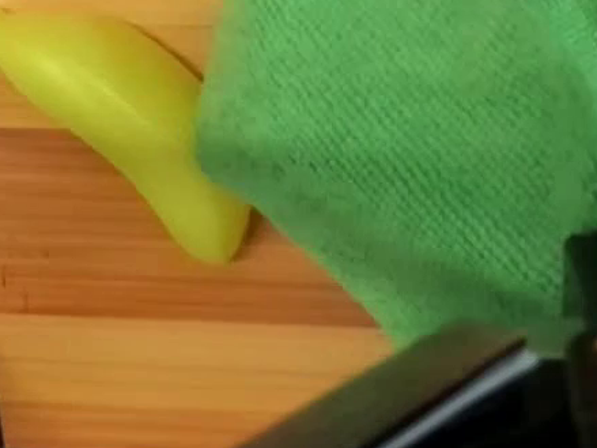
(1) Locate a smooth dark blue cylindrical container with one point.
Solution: There isn't a smooth dark blue cylindrical container in this view.
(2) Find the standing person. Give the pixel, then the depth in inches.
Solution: No standing person in view, so I can't say.
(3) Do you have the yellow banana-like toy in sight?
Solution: Yes.
